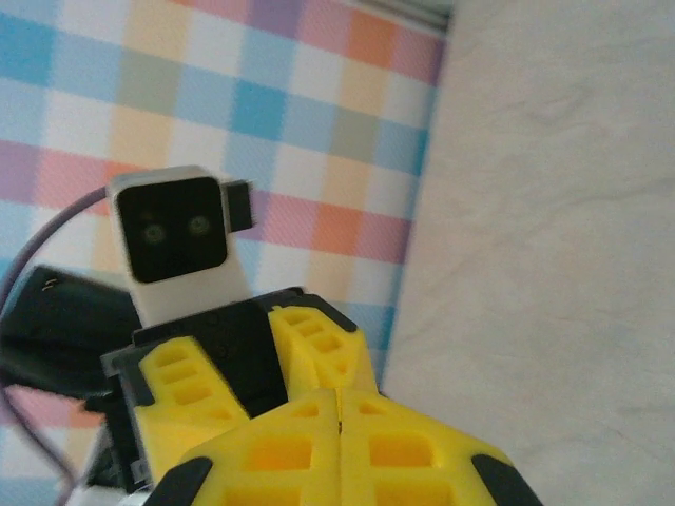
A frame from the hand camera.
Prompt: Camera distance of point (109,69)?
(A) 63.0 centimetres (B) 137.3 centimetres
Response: A

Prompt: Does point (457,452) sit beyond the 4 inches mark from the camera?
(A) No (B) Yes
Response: A

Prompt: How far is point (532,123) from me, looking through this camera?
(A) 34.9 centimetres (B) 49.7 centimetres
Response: B

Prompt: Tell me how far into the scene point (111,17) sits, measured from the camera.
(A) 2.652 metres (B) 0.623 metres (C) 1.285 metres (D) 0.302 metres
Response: B

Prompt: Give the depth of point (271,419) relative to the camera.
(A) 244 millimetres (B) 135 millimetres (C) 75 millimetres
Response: C

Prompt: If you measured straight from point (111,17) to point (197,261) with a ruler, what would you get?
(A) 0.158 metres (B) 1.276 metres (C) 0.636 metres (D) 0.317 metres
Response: C

